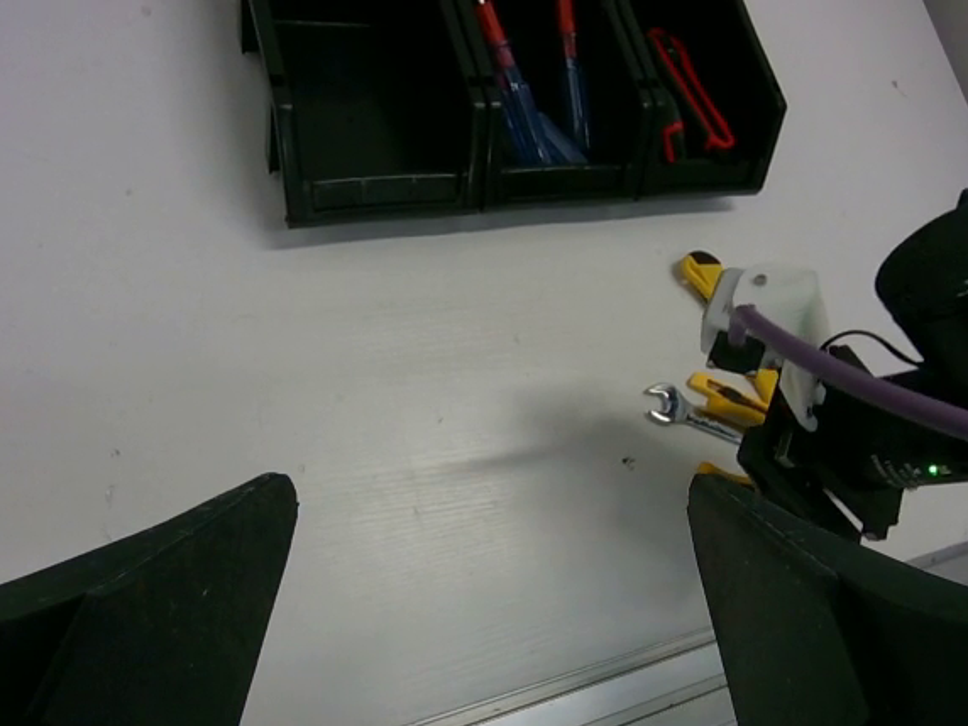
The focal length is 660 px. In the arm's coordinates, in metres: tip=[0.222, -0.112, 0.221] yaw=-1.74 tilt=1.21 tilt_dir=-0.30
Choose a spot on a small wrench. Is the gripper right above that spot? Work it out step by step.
Small wrench: pixel (677, 410)
Going straight down, the gripper lands at: (364, 564)
Offset right in the picture ≈ 0.207 m
Offset up in the picture ≈ 0.109 m
Picture right, in the arm's axes = (cos(yaw), sin(yaw)) = (cos(-1.74), sin(-1.74)) = (-0.168, -0.986)
Picture up, in the arm's axes = (-sin(yaw), cos(yaw)) = (0.986, -0.168)
Move = offset right × picture right + offset up × picture up = 0.207 × (-0.168, -0.986) + 0.109 × (0.986, -0.168) = (0.073, -0.222) m
Target = tip + move = (0.222, -0.112) + (0.073, -0.222) = (0.295, -0.334) m
Distance to move = √(0.073² + (-0.222)²) = 0.234 m
Lined up (within 0.02 m)? 0.234 ≥ 0.02, so no
